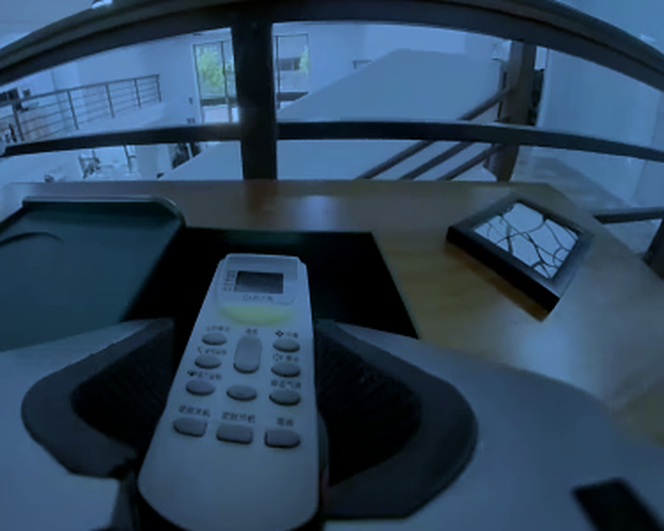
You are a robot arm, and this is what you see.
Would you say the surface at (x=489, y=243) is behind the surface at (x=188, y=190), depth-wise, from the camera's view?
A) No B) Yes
A)
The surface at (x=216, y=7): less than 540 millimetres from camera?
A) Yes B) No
A)
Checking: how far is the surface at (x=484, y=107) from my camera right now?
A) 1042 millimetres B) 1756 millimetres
B)
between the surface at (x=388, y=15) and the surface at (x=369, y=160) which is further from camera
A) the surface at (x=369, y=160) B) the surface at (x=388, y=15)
A)
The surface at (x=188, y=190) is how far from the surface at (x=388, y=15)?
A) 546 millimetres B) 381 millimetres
B)
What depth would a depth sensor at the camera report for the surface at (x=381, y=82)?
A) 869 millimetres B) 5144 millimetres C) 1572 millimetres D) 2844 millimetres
C)
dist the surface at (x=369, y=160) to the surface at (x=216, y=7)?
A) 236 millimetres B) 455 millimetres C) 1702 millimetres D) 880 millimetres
C)
